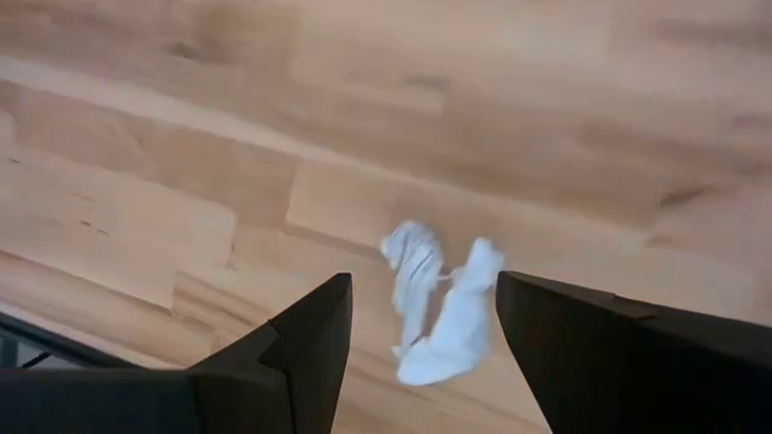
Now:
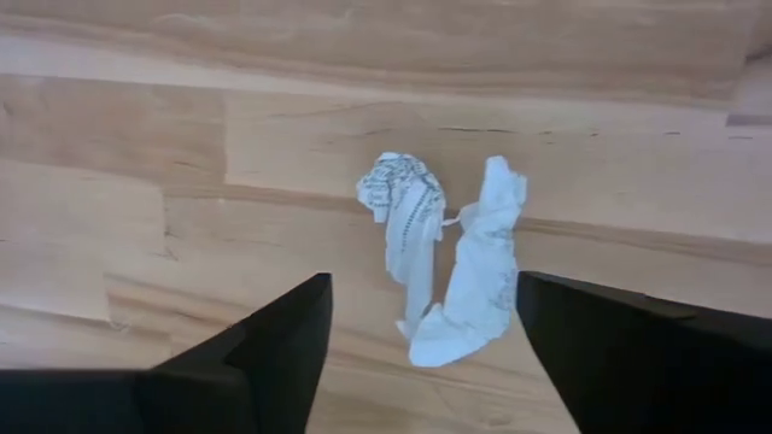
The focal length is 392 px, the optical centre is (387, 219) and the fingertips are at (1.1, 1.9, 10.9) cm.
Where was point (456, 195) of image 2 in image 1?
[451, 259]
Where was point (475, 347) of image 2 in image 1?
[448, 375]
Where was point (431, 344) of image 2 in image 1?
[415, 366]
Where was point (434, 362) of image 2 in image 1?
[416, 381]
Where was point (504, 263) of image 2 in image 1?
[477, 313]
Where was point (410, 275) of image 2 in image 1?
[409, 311]
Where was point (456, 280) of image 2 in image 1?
[442, 321]
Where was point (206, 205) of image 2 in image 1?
[267, 235]
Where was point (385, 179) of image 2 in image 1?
[402, 238]
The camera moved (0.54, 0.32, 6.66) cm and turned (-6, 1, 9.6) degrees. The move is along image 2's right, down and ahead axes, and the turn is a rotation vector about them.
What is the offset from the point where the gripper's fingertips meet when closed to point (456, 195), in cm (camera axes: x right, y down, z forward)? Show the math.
In image 1: (451, 259)
Lens distortion: small
Corrected for the turn = (451, 259) rotated by (6, -1, -9.6) degrees = (446, 207)
Shift in y = 207 - 195 = 12 px
Pixels from centre = 207 - 219 = -12 px
Depth = (focal length · move down - pixels from centre · move ahead) / shift = (392 · 0.32 - (-12) · 6.66) / 12 = (125.44 - (-79.92)) / 12 = 205.36 / 12 = 17.1 cm
Right of the camera = (x - centre x) · depth / focal length = (456 - 387) · 17.1 / 392 = 3.0 cm
Down from the camera = (y - centre y) · depth / focal length = (195 - 219) · 17.1 / 392 = -1.0 cm
From the fingertips = (right, down, depth) - fingertips = (3.0, -1.0, 17.1) - (1.1, 1.9, 10.9) = (1.9, -2.9, 6.2) cm
Between the fingers? no
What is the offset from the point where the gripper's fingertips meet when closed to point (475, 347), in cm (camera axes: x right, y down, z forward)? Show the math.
In image 1: (448, 375)
Lens distortion: small
Corrected for the turn = (448, 375) rotated by (6, -1, -9.6) degrees = (460, 318)
Shift in y = 318 - 347 = -29 px
Pixels from centre = 318 - 219 = 99 px
Depth = (focal length · move down - pixels from centre · move ahead) / shift = (392 · 0.32 - 99 · 6.66) / (-29) = (125.44 - 659.34) / (-29) = -533.9 / (-29) = 18.4 cm
Right of the camera = (x - centre x) · depth / focal length = (475 - 387) · 18.4 / 392 = 4.1 cm
Down from the camera = (y - centre y) · depth / focal length = (347 - 219) · 18.4 / 392 = 6.0 cm
From the fingertips = (right, down, depth) - fingertips = (4.1, 6.0, 18.4) - (1.1, 1.9, 10.9) = (3.0, 4.1, 7.5) cm
Between the fingers? no
